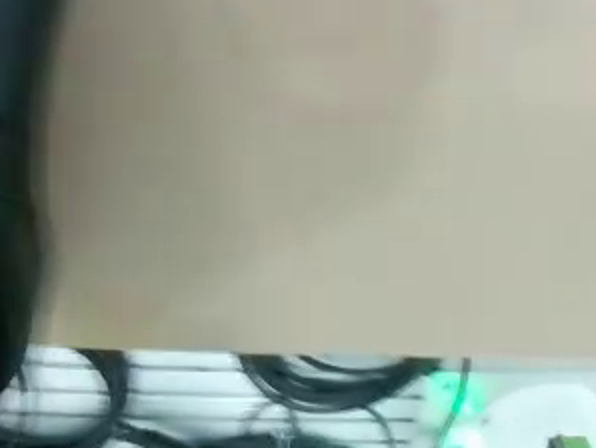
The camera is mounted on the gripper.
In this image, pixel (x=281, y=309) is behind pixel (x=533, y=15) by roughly 0.07 metres.
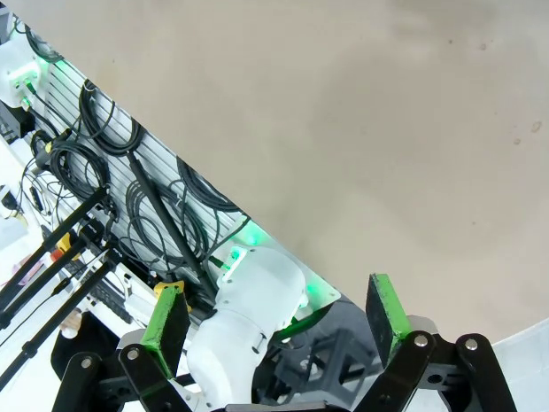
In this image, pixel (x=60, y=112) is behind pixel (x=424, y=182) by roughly 0.38 metres.
